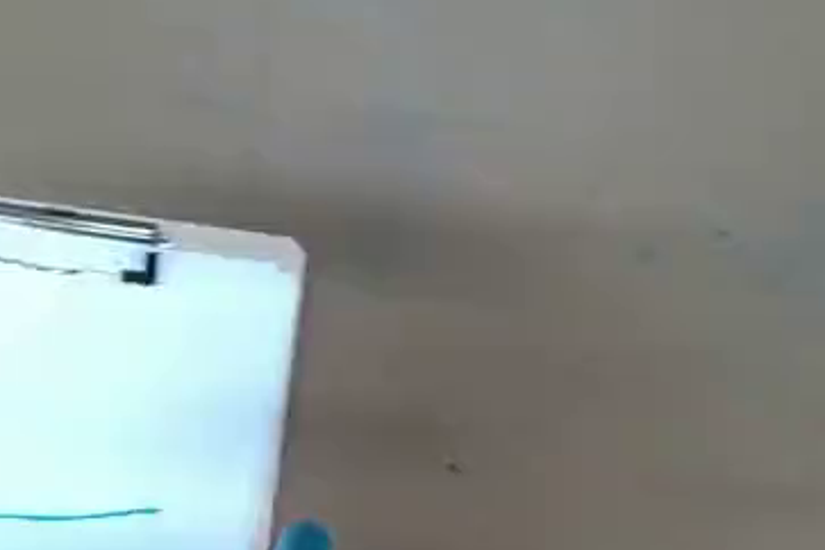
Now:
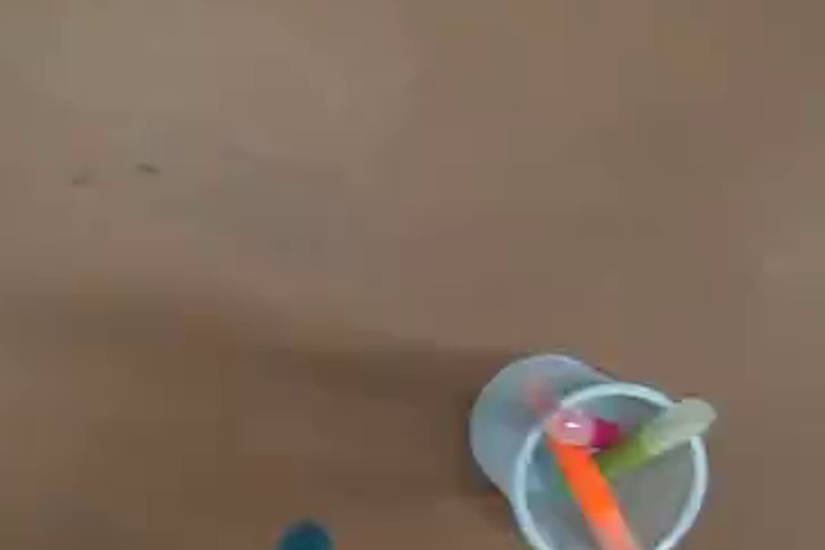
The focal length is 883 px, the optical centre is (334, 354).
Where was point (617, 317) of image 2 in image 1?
out of view
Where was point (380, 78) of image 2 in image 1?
out of view
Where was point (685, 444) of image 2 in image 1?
out of view
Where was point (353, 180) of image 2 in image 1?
out of view
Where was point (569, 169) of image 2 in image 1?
out of view
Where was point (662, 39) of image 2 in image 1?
out of view
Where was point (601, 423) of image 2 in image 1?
out of view
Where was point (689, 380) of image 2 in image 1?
out of view
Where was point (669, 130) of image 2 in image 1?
out of view
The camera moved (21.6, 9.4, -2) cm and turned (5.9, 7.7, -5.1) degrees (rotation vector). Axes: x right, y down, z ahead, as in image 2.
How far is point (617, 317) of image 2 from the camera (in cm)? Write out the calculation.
Same point in image 1: out of view, so can't triangulate
Depth by eye ≈ 47.6 cm
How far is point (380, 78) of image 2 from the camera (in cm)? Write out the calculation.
Same point in image 1: out of view, so can't triangulate
Depth by eye ≈ 44.3 cm
